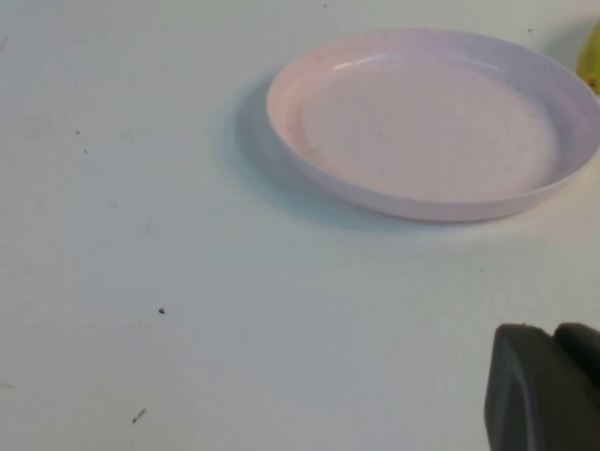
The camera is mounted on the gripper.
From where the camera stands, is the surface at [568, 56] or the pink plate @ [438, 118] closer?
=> pink plate @ [438, 118]
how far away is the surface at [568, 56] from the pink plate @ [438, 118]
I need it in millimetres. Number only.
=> 127
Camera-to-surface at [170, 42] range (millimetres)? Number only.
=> 471
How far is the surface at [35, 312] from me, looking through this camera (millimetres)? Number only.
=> 283
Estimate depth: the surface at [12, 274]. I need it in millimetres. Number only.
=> 301
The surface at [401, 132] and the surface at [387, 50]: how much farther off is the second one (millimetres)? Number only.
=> 60
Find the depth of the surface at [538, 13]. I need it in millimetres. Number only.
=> 502
